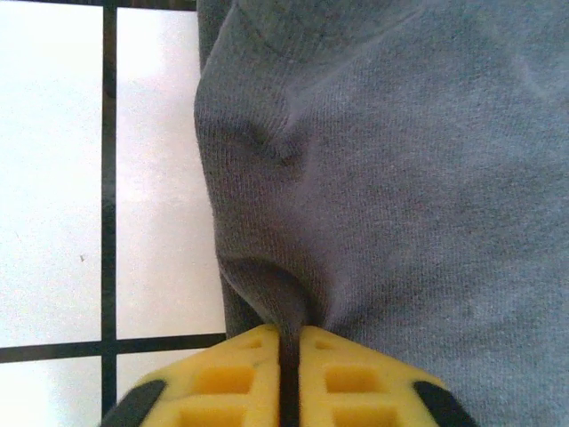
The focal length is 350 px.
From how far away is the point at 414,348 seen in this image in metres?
0.10

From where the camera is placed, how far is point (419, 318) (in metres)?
0.10

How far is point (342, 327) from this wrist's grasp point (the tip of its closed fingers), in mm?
15

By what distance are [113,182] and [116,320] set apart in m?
0.04

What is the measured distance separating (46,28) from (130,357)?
96mm

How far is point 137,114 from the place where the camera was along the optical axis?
0.10 meters

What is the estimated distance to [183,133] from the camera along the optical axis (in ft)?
0.34

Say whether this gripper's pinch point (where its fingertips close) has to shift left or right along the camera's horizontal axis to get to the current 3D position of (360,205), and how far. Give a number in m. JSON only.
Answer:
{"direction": "right", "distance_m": 0.020}

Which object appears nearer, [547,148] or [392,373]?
[392,373]

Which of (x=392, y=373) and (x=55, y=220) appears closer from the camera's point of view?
(x=392, y=373)

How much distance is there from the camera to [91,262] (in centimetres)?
9.7

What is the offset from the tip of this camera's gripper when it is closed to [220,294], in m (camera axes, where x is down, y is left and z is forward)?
(-0.012, 0.019, 0.007)

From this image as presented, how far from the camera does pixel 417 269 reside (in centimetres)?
9.9

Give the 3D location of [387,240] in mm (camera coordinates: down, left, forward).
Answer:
(7, -29, 99)

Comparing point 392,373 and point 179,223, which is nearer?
point 392,373

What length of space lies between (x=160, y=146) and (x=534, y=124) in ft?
0.38

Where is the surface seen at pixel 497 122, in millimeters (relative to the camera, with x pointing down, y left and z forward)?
(-29, -66, 108)

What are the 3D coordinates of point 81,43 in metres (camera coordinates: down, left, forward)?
(-0.050, 0.058, 0.101)

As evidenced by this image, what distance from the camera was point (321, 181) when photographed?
9.8 cm

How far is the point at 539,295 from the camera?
0.10 m

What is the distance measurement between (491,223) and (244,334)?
0.257 ft

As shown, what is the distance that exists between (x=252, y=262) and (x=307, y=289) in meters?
0.02

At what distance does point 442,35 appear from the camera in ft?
0.35

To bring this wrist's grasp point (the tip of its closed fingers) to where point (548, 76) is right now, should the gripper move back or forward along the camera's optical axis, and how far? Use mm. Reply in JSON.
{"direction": "forward", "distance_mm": 19}

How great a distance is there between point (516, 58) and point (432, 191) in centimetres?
5.3
